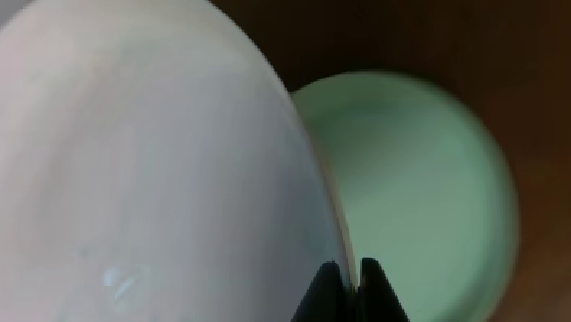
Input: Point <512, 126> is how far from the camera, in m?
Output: 0.266 metres
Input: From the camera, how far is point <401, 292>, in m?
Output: 0.281 metres
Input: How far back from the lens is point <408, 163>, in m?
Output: 0.291 metres
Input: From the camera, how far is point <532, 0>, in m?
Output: 0.270 metres
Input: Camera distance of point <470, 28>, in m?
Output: 0.287 metres
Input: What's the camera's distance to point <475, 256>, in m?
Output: 0.265 metres
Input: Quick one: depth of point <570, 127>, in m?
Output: 0.251 metres
